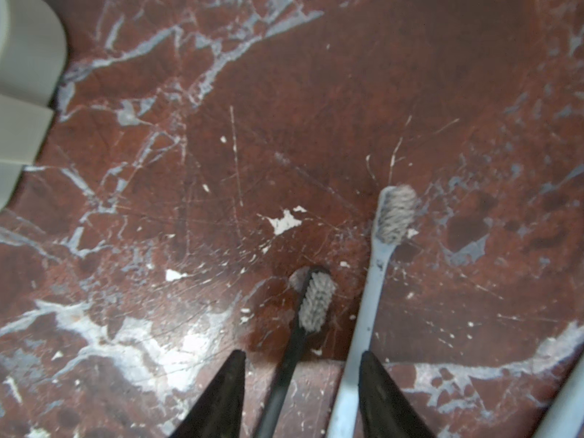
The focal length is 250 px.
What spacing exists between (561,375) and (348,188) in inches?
4.97

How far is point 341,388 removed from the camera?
0.343 feet

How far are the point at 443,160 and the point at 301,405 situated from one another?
11.5 cm

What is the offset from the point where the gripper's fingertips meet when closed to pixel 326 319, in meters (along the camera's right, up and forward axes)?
(0.011, 0.011, 0.010)

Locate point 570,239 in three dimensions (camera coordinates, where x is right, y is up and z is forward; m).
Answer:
(0.116, -0.008, 0.099)

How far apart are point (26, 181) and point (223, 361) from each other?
0.102 metres

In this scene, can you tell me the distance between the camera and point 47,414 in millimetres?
112

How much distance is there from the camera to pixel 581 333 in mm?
104

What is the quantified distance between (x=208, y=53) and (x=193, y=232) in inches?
2.48

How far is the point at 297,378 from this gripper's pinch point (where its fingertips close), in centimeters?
2.0

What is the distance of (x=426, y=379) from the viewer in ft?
0.353

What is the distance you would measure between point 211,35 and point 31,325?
0.132m

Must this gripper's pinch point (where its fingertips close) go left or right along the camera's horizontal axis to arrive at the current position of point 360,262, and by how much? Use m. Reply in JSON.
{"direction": "right", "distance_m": 0.025}

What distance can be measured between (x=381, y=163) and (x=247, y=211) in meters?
0.056

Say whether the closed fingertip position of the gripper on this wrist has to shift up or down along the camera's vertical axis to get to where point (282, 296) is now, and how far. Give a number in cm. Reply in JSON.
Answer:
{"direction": "up", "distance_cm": 2.1}

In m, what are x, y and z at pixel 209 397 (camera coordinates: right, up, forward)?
(-0.023, -0.047, 0.071)

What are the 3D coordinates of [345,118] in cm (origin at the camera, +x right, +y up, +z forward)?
(2.1, 3.6, 9.4)

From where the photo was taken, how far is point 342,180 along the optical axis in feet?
0.319

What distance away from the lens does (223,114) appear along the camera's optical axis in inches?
3.72

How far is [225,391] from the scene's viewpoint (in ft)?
0.239

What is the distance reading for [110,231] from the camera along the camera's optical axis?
0.331 ft

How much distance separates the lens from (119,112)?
0.095 m
